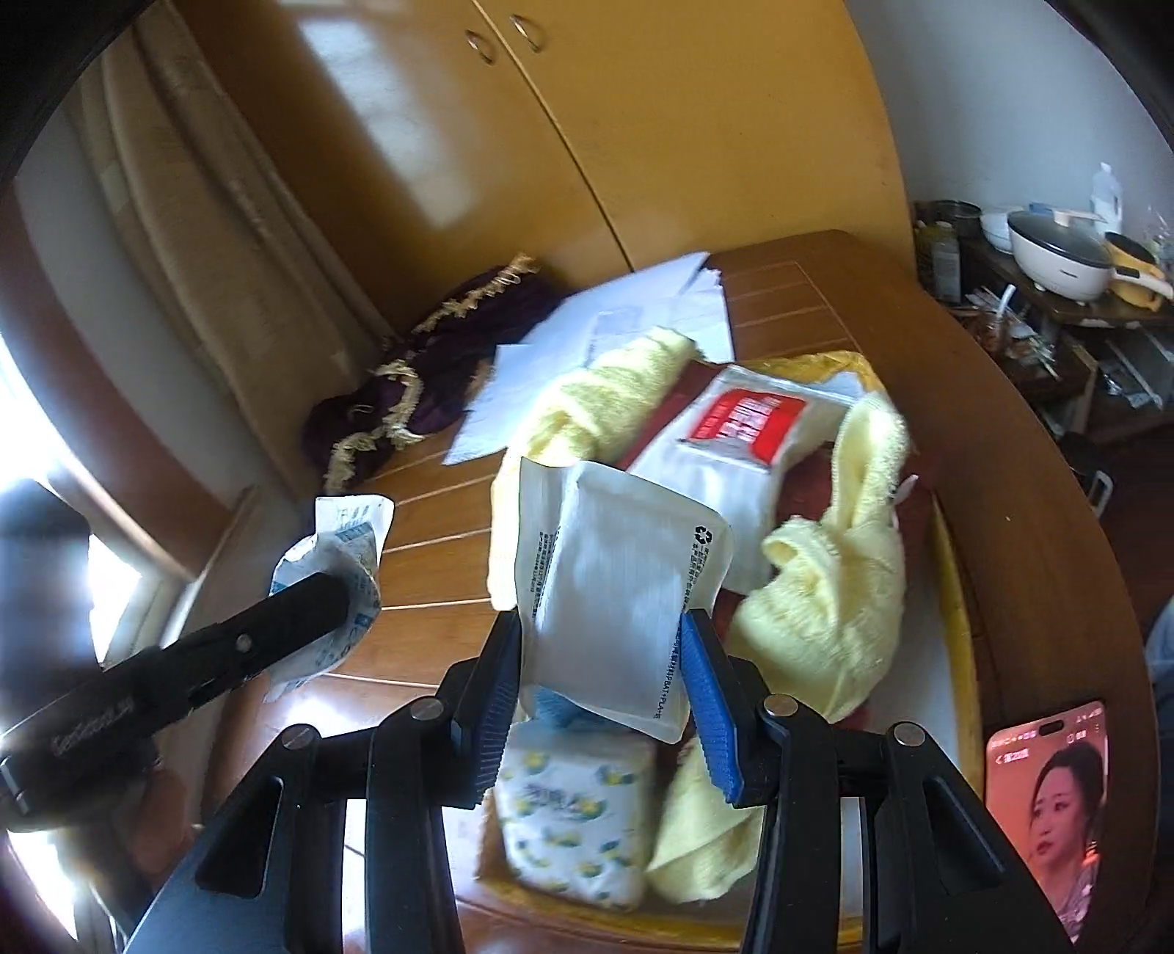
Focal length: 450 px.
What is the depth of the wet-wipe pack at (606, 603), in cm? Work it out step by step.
Actual span ≈ 6.8 cm
Edges: (584, 708), (633, 475)
Apparent span = √((633 - 584)² + (708 - 475)²) = 238 px
Distance = focal length × actual span / apparent span = 450 × 6.8 / 238 = 12.9 cm
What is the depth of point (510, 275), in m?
0.531
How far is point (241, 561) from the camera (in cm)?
43.2
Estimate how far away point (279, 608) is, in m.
0.107
